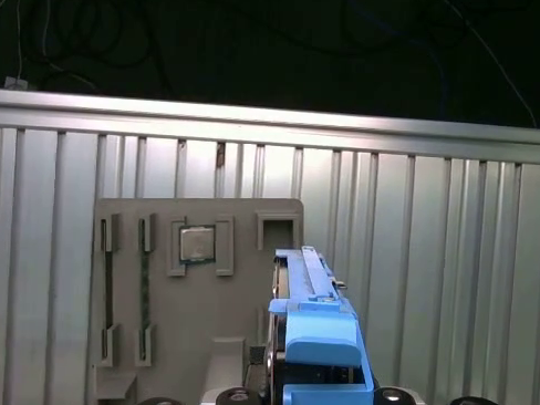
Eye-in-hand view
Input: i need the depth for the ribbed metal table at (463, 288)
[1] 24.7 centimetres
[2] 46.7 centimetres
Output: [2] 46.7 centimetres
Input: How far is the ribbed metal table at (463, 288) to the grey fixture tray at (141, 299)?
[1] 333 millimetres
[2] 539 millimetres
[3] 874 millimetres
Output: [1] 333 millimetres
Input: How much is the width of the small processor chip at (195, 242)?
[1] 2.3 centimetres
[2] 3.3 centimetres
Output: [2] 3.3 centimetres
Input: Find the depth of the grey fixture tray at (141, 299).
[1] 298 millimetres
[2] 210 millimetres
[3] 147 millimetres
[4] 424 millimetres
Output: [4] 424 millimetres
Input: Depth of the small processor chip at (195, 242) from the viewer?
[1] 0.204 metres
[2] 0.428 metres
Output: [2] 0.428 metres
